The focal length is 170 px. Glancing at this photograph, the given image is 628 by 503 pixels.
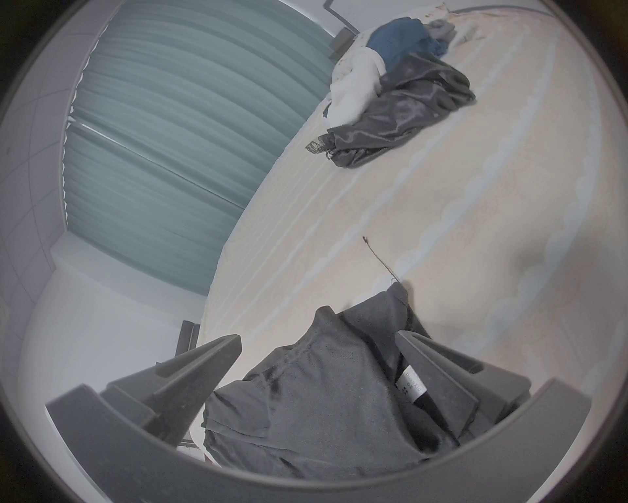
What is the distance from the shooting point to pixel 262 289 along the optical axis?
0.337 m

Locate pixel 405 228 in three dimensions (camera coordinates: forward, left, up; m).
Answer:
(0.141, -0.083, 0.021)

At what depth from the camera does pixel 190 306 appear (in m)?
2.187

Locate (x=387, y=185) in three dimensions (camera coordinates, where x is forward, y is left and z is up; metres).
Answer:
(0.178, -0.085, 0.075)

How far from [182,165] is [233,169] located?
20.13 inches

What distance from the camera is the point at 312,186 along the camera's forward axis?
346 millimetres

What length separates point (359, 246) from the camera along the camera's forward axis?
0.581 ft

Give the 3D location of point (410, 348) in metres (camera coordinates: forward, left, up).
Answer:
(0.069, -0.048, -0.047)

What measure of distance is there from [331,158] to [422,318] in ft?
0.914

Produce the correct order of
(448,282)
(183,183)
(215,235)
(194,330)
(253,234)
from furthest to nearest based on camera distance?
(194,330)
(215,235)
(183,183)
(253,234)
(448,282)

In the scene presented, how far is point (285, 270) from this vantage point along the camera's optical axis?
0.289 metres

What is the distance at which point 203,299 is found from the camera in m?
2.381

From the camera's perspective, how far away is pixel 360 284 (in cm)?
15.7

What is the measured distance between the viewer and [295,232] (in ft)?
1.037

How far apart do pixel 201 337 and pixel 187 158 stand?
1477mm

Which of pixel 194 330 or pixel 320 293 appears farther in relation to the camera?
pixel 194 330

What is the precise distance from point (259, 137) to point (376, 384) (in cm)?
162.5

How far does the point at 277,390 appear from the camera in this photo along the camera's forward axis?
163 millimetres

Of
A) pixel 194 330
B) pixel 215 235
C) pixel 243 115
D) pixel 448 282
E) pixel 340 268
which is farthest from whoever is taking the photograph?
pixel 194 330

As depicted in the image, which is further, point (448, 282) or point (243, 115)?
point (243, 115)

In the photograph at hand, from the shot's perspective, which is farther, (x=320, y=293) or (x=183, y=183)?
(x=183, y=183)

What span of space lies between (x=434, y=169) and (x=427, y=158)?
0.067 ft

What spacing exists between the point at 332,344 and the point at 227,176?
1672mm
